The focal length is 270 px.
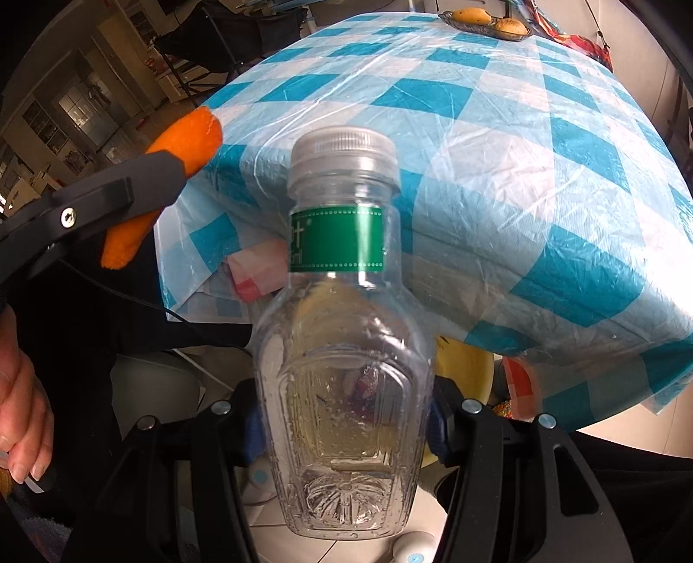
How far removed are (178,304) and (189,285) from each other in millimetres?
26

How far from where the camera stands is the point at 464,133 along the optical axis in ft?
0.348

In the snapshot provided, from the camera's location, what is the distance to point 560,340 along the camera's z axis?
126mm

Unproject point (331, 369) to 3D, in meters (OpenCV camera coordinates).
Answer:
(-0.004, 0.022, 0.073)

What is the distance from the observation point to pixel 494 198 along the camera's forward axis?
0.086 meters

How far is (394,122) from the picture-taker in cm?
11.8

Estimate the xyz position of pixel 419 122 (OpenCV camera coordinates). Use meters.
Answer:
(0.038, -0.087, 0.115)

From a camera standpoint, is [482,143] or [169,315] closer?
[482,143]

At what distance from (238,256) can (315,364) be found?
0.270 metres

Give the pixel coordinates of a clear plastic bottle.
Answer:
(347, 347)

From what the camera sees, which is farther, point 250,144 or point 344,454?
point 250,144

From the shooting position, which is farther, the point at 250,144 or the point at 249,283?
the point at 249,283

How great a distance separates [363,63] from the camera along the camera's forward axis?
17.1cm

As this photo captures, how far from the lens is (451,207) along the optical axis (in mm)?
94

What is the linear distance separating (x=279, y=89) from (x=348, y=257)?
0.653 ft

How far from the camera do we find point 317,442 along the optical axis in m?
0.072

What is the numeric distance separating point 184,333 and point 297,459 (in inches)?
11.04

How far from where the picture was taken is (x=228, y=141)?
148 millimetres
